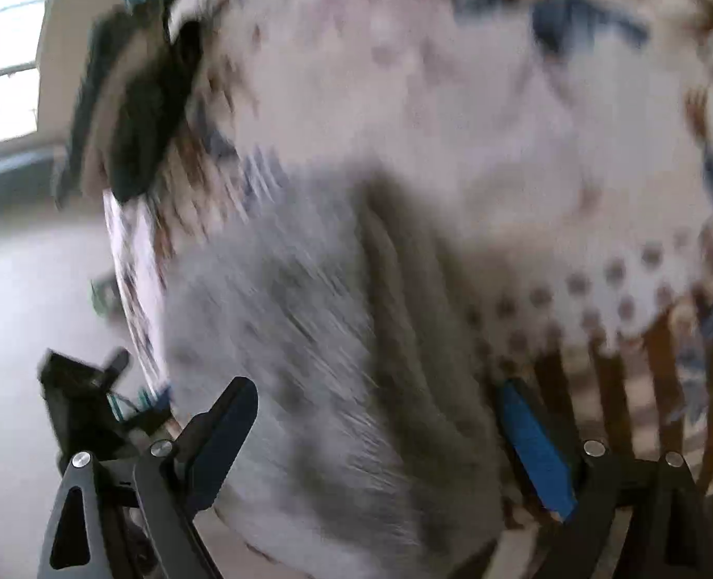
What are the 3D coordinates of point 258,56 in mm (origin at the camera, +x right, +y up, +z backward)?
(-86, 197, -212)

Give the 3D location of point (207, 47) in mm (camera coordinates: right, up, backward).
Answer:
(-176, 277, -262)

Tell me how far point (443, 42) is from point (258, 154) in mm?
160

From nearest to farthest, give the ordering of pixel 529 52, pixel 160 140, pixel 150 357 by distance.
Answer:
pixel 529 52 < pixel 160 140 < pixel 150 357

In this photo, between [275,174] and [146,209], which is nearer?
[275,174]

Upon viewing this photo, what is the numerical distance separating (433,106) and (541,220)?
7.6 centimetres

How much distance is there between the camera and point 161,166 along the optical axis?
37.4 centimetres

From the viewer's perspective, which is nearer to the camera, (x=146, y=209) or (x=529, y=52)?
(x=529, y=52)

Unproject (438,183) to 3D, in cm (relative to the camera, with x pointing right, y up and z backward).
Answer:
(3.9, 5.1, -14.4)

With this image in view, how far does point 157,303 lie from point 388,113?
0.510 meters

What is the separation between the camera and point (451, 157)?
13.7cm

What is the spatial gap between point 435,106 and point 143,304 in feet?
2.199

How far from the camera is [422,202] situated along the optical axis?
0.495 ft

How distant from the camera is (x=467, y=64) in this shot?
119mm

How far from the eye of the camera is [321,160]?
0.617 ft

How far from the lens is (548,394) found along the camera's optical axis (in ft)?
0.416

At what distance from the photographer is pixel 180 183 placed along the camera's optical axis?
33.6 centimetres

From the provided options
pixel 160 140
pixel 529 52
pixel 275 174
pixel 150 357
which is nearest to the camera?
pixel 529 52

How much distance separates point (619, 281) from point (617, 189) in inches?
1.50

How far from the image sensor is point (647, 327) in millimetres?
93

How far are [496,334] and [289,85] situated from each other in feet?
0.701

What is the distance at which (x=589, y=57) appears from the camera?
82mm
